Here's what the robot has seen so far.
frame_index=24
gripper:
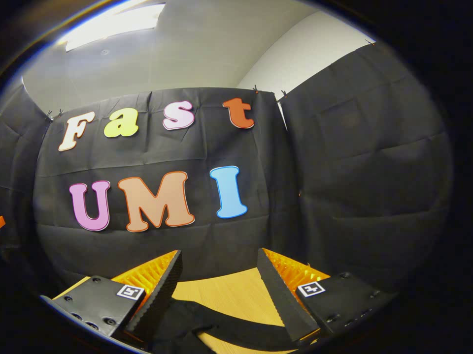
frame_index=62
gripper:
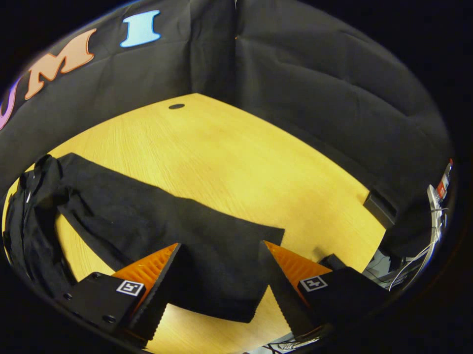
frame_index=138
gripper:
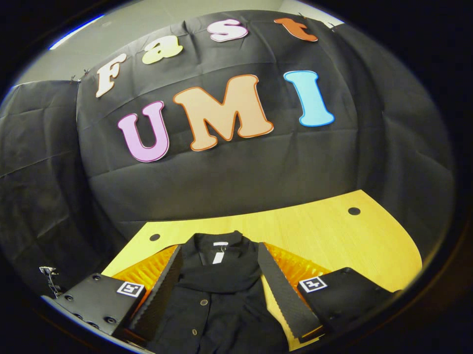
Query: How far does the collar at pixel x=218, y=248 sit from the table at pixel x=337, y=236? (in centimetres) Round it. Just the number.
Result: 39
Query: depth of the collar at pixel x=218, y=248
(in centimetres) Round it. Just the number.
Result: 47
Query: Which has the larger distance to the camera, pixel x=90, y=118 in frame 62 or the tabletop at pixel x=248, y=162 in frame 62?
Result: pixel x=90, y=118 in frame 62
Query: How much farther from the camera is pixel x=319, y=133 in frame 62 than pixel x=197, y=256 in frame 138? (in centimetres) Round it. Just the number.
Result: 19
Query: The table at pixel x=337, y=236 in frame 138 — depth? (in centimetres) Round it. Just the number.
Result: 42
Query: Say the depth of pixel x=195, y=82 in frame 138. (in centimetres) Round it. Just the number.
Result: 57
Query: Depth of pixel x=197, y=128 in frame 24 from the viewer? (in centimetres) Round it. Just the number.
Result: 94
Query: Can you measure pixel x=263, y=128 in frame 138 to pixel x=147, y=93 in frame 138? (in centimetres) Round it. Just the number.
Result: 54
